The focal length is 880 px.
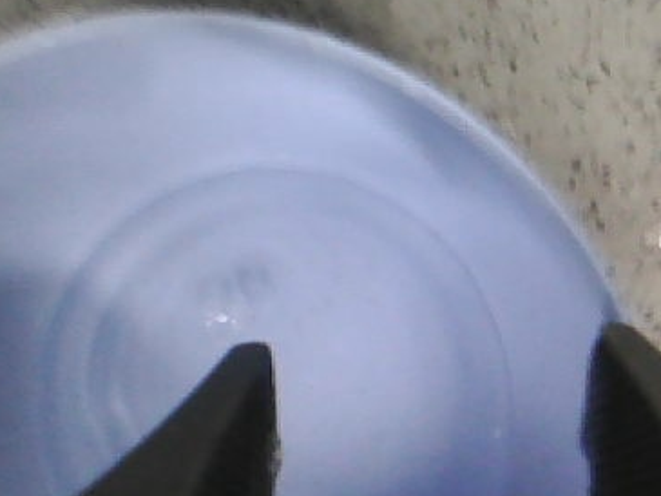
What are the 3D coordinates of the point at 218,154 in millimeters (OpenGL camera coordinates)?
(-24, 20, -194)

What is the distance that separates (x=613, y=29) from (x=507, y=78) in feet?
0.084

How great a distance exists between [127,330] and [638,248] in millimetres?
116

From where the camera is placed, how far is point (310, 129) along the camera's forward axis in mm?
185

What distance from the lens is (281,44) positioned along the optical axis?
15.2 cm

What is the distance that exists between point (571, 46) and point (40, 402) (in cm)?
14.0

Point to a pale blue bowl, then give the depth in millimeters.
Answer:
(67, 212), 196 millimeters

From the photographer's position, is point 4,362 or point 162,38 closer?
point 162,38

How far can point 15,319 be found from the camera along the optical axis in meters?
0.202

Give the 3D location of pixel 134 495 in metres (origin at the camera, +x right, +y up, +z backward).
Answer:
(-0.017, -0.021, -0.083)

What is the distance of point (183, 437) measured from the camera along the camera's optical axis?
93 mm

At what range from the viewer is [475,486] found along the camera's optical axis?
19.8cm

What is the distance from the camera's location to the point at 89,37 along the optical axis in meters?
0.149

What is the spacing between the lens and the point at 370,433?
0.204 metres

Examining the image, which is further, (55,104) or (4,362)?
(4,362)

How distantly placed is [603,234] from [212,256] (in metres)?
0.088

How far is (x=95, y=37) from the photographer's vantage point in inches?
5.89
